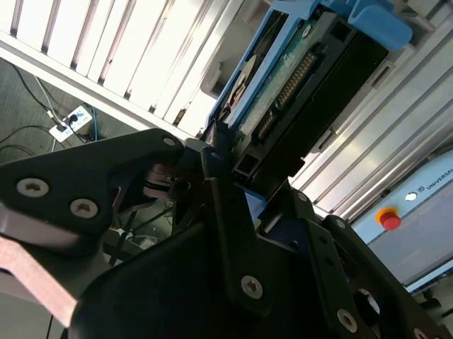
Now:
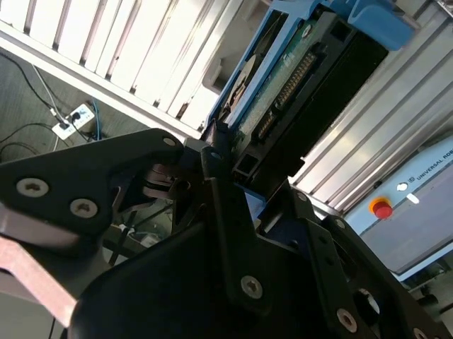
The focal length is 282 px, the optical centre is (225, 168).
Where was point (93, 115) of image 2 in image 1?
[90, 117]
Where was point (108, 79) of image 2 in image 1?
[101, 83]
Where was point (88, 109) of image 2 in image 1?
[85, 111]
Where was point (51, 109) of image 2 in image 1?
[48, 111]
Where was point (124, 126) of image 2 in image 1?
[121, 130]
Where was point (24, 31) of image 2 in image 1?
[11, 33]
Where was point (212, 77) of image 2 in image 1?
[211, 81]
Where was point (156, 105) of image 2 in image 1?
[151, 111]
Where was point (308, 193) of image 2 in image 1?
[312, 200]
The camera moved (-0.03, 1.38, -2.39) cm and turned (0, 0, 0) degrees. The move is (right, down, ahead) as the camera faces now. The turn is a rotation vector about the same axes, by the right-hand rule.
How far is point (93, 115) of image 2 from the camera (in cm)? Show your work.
Match in image 1: (90, 117)
Lens distortion: small
With the camera's turn undone = (90, 117) rotated by (0, 0, 0) degrees = (90, 117)
Shift in x = 90 - 93 = -3 px, too small to triangulate
Estimated depth ≈ 132.6 cm
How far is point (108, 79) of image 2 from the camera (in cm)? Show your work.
Match in image 1: (101, 83)
Lens distortion: small
With the camera's turn undone = (101, 83) rotated by (0, 0, 0) degrees = (101, 83)
Shift in x = 101 - 108 = -7 px, too small to triangulate
Estimated depth ≈ 42.6 cm
